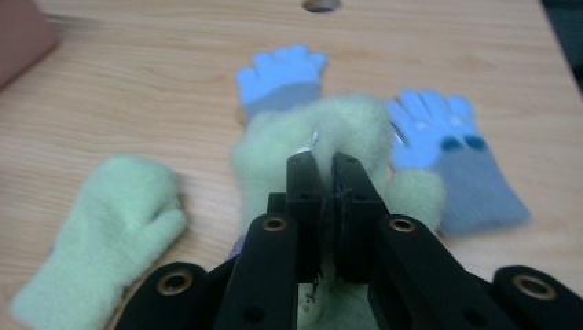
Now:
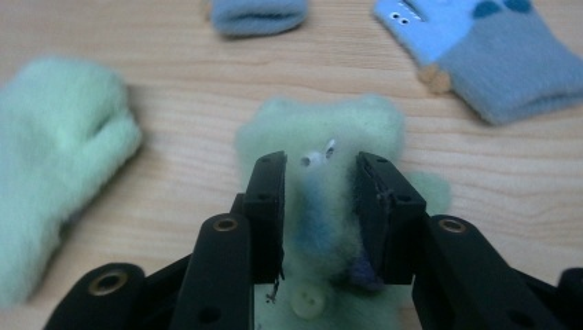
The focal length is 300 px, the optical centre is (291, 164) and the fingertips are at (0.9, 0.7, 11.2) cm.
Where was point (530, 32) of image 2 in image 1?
[482, 168]
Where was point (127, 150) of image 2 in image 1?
[175, 231]
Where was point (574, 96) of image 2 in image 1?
[505, 225]
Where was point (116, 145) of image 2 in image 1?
[167, 227]
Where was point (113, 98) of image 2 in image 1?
[168, 192]
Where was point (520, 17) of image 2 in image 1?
[476, 154]
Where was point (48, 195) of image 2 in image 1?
[119, 267]
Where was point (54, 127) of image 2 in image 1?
[126, 212]
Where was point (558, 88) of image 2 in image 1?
[492, 218]
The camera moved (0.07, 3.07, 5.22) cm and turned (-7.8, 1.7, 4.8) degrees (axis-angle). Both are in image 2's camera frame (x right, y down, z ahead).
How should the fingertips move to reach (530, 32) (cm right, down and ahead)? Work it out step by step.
In image 1: (482, 168)
Lens distortion: small
Without the rotation = (482, 168) rotated by (7.8, -1.7, -4.8) degrees = (470, 112)
Disparity in y = 112 − 32 = 80 px
Pixels from centre = 112 − 164 = -52 px
Depth = (focal length × move down − pixels from centre × move ahead) ÷ disparity = (300 × 3.07 − (-52) × 5.22) ÷ 80 = (921 − (-271.44)) ÷ 80 = 1192.44 ÷ 80 = 14.9 cm
Right of the camera = (x − centre x) × depth ÷ focal length = (530 − 291) × 14.9 ÷ 300 = 11.9 cm
Down from the camera = (y − centre y) × depth ÷ focal length = (32 − 164) × 14.9 ÷ 300 = -6.6 cm
Offset = (right, down, depth) − fingertips = (11.9, -6.6, 14.9) − (0.9, 0.7, 11.2) = (11.0, -7.3, 3.7) cm
Between the fingers? no
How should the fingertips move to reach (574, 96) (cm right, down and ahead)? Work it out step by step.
In image 1: (505, 225)
Lens distortion: small
Without the rotation = (505, 225) rotated by (7.8, -1.7, -4.8) degrees = (492, 166)
Disparity in x = 492 − 574 = -82 px
Pixels from centre = 492 − 291 = 201 px
Depth = (focal length × move right − pixels from centre × move ahead) ÷ disparity = (300 × 0.07 − 201 × 5.22) ÷ (-82) = (21 − 1049.22) ÷ (-82) = -1028.22 ÷ (-82) = 12.5 cm
Right of the camera = (x − centre x) × depth ÷ focal length = (574 − 291) × 12.5 ÷ 300 = 11.8 cm
Down from the camera = (y − centre y) × depth ÷ focal length = (96 − 164) × 12.5 ÷ 300 = -2.8 cm
Offset = (right, down, depth) − fingertips = (11.8, -2.8, 12.5) − (0.9, 0.7, 11.2) = (10.9, -3.5, 1.3) cm
Between the fingers? no
